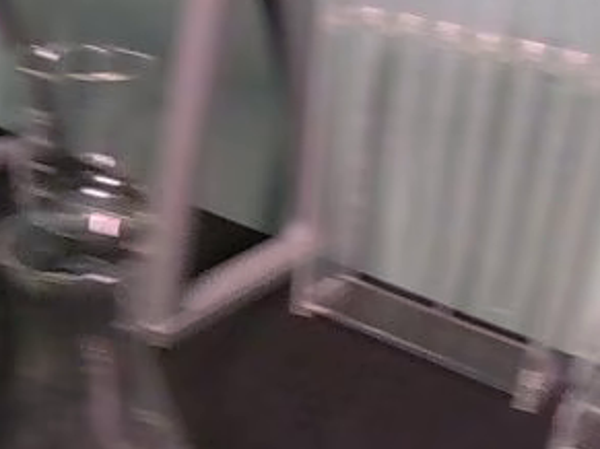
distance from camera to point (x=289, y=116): 51.3 cm.
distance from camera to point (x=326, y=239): 49.4 cm.
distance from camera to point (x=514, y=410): 41.6 cm.
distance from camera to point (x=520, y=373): 44.2 cm.
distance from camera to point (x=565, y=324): 47.1 cm.
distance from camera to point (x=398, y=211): 52.5 cm.
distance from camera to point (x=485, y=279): 49.8 cm.
